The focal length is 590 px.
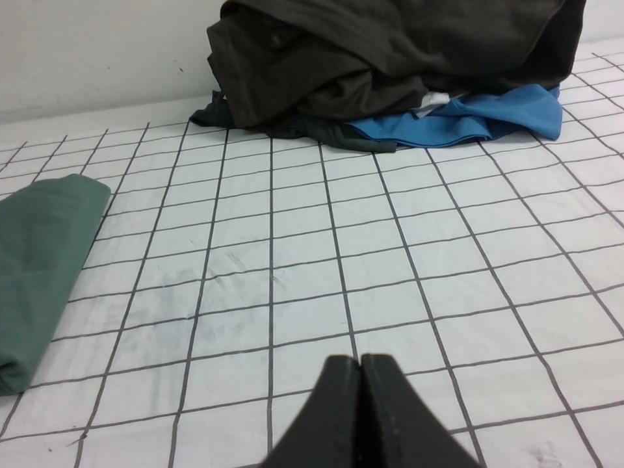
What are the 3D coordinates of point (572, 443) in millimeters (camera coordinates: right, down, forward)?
(117, 94, 259)

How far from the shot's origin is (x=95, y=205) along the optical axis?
500 mm

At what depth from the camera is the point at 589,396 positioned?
10.97 inches

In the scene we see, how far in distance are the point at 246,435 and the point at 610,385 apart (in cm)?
18.2

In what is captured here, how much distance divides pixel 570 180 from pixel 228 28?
36.6cm

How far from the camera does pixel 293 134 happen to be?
1.998 ft

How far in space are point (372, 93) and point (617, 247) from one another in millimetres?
284

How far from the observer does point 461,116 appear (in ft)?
1.797

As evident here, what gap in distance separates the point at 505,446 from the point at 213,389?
15.5 centimetres

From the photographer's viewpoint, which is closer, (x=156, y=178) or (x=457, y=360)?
(x=457, y=360)

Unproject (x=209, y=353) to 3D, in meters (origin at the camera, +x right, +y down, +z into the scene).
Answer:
(-0.060, 0.070, 0.350)

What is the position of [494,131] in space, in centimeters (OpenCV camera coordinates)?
(16.9, -9.5, 54.1)

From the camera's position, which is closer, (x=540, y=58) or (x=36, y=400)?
(x=36, y=400)

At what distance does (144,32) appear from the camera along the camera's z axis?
75.0 centimetres

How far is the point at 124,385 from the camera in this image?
338mm

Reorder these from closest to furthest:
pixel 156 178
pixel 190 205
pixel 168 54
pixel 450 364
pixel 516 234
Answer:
pixel 450 364
pixel 516 234
pixel 190 205
pixel 156 178
pixel 168 54

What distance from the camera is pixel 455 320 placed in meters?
0.340

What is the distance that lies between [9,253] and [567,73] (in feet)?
1.694

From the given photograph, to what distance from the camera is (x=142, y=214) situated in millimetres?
515

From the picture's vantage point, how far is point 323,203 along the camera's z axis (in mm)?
484

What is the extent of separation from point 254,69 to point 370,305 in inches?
13.29

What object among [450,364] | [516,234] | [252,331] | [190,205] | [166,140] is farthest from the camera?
[166,140]

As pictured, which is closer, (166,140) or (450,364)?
(450,364)
